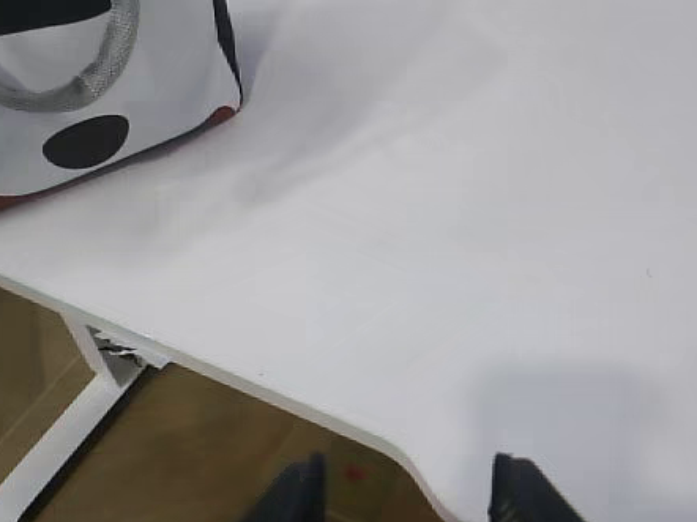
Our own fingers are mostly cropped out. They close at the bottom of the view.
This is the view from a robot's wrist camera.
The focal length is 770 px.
Operator check: the grey bag handle left or right of TCP?
left
What is the forward (approach-axis) distance from the jaw tips to the grey bag handle, in cm? Number only.
35.9
